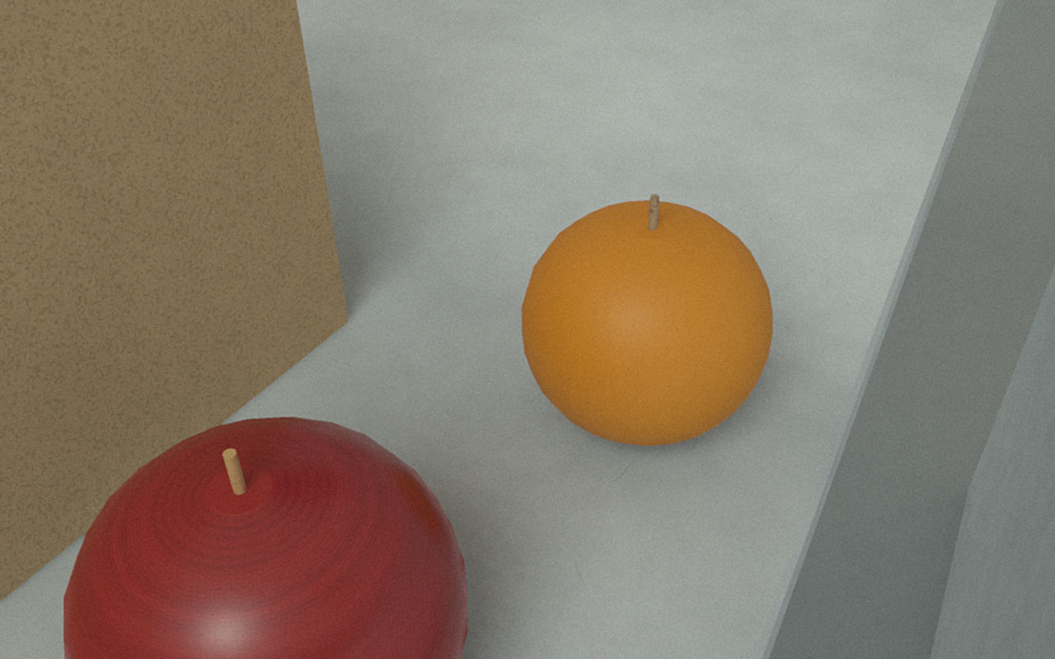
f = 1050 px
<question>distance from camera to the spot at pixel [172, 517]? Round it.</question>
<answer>Maybe 20 cm.</answer>
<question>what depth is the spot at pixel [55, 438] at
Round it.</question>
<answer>The camera is 27 cm from the spot at pixel [55, 438].</answer>
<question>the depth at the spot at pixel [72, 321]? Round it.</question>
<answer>Roughly 26 cm from the viewpoint.</answer>
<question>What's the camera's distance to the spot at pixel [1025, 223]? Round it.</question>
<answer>204 cm or so.</answer>
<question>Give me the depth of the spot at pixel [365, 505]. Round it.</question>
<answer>It's 21 cm away.</answer>
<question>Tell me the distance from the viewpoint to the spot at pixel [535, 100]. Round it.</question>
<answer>48 cm, roughly.</answer>
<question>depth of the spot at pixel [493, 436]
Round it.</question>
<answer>Close to 32 cm.</answer>
